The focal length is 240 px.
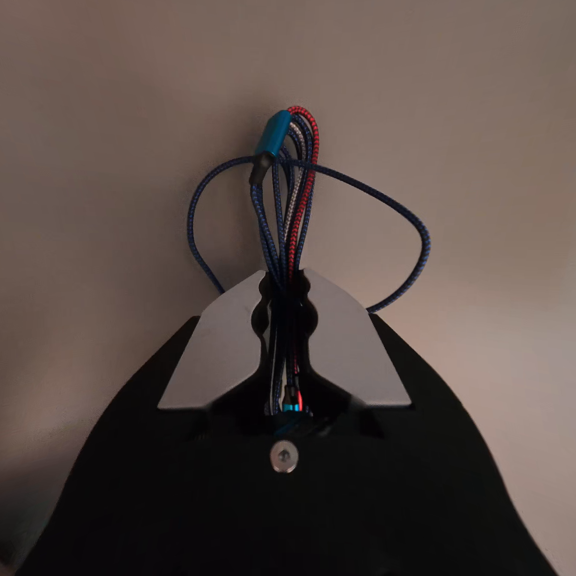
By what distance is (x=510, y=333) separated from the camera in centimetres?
19.7

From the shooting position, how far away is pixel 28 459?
15.2 cm

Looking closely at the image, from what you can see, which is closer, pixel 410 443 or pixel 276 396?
pixel 410 443

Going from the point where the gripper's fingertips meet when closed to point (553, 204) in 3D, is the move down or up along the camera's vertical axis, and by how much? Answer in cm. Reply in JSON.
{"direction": "up", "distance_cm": 5.9}

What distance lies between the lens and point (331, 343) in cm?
8.2

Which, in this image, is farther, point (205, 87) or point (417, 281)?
point (417, 281)

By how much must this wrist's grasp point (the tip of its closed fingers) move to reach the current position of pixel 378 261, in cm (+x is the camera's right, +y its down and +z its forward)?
(6.7, -1.2, 3.0)

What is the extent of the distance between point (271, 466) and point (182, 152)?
0.168 metres

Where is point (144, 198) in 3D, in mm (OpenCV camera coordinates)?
(-88, -55, 149)

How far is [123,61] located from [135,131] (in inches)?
1.51

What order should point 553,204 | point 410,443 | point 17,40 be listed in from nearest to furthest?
point 410,443 < point 17,40 < point 553,204

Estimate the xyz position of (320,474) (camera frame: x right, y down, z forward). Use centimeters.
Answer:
(0.6, 3.7, 4.7)

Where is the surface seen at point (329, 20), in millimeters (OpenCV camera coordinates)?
(27, -171, 154)

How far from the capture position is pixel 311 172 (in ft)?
0.438

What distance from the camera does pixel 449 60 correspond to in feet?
0.551

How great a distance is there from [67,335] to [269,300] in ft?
0.429

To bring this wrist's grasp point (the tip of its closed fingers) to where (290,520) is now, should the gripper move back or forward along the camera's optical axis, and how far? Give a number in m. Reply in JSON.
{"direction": "back", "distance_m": 0.103}

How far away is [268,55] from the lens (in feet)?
0.495

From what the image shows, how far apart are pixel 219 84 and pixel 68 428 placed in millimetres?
236

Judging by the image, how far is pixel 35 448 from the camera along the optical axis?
0.500ft

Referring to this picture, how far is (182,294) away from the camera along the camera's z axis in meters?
0.158

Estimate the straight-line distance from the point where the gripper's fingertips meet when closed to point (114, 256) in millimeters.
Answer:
107

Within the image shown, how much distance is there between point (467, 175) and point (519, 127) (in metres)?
0.055

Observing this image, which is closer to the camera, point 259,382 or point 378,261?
point 259,382

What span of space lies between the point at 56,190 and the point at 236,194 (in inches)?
4.08

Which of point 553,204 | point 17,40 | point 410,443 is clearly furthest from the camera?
point 553,204

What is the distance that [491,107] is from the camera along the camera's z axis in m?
0.176
